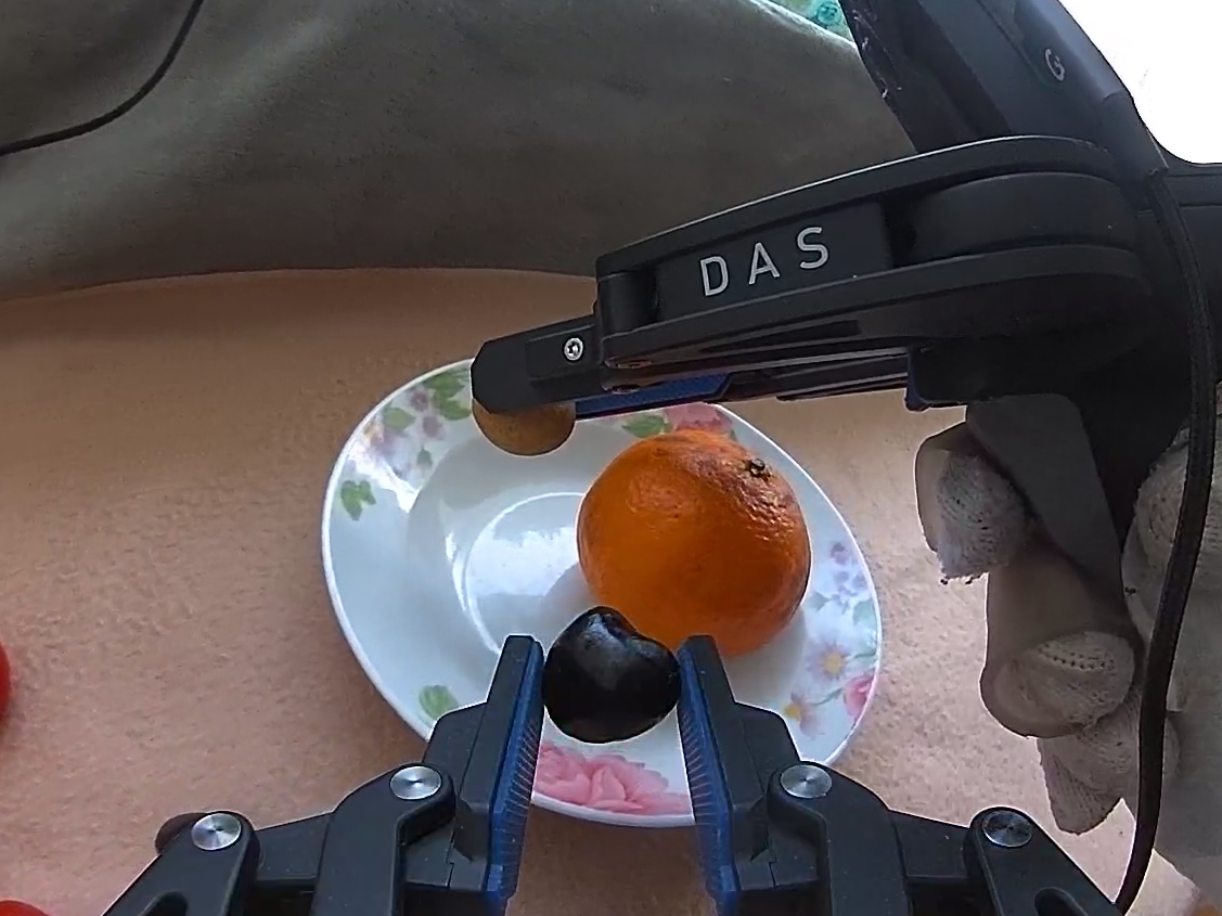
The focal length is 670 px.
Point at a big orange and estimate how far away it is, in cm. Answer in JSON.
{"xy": [693, 554], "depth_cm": 17.7}
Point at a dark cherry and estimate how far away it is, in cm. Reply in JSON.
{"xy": [608, 678], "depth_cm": 11.3}
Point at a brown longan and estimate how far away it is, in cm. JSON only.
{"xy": [523, 428], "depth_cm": 17.2}
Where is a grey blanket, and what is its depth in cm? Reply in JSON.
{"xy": [244, 88], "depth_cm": 19.2}
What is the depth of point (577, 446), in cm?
25.1
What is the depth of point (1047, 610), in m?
0.100
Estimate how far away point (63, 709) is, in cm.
12.7
